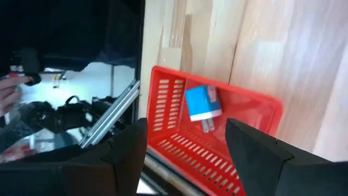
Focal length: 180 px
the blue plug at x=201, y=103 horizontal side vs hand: right
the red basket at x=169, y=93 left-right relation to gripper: left
